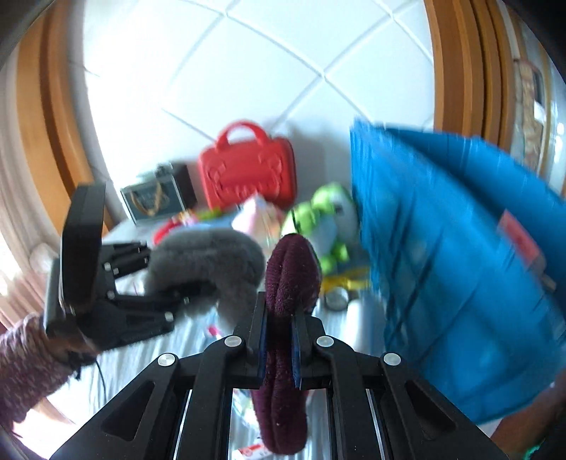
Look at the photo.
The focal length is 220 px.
I want to know how far the point at x=292, y=196 is from the point at x=339, y=222. I need it in cm. No need to be exact. Return JSON. Answer: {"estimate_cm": 28}
Compute the norm of the vector from the point at x=289, y=109 to the point at x=127, y=248. I need it in cm. No need to be exact. Return JSON. Answer: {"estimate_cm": 70}
In this picture, how far from the camera is the point at x=339, y=222? I need it in cm. No need to be exact. Return JSON. Answer: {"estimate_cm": 44}
